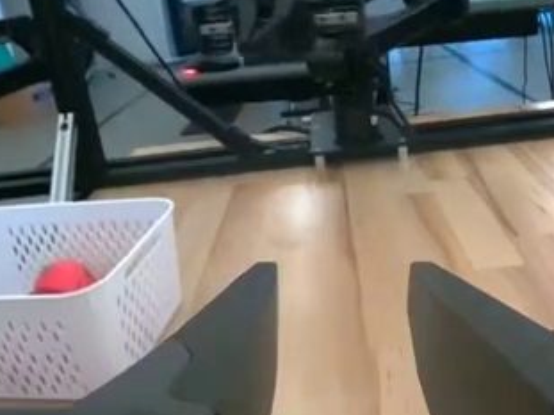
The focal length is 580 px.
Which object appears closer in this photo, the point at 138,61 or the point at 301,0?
the point at 301,0

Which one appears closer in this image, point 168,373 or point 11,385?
point 168,373

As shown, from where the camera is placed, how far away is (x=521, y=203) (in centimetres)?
56.3

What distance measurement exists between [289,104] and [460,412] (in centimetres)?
114.0

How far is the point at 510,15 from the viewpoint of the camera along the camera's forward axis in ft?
3.256

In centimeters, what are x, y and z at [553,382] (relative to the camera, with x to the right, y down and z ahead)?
(3.0, 1.9, 6.2)

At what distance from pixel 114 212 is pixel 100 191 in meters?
0.330

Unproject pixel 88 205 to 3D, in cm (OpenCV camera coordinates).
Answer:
(-15.6, -0.2, 48.2)

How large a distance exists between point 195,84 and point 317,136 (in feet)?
1.477

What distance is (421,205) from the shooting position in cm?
59.2

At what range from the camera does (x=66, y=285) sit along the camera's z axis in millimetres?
454

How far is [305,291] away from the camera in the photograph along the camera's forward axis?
1.556 ft

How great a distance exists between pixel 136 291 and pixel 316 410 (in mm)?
141

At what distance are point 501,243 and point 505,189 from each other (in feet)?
0.400

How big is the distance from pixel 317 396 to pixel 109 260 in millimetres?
230

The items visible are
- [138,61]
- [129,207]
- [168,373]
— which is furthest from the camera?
[138,61]

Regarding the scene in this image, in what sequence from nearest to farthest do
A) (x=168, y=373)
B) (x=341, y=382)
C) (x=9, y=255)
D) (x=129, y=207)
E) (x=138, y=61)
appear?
(x=168, y=373) → (x=341, y=382) → (x=129, y=207) → (x=9, y=255) → (x=138, y=61)

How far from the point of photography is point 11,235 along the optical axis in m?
0.518

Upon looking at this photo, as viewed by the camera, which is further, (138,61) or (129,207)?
(138,61)

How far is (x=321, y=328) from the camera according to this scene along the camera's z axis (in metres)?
0.421

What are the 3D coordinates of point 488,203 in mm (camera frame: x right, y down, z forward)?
(214, -4, 573)

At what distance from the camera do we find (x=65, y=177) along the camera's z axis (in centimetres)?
72.4

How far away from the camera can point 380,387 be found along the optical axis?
358 mm
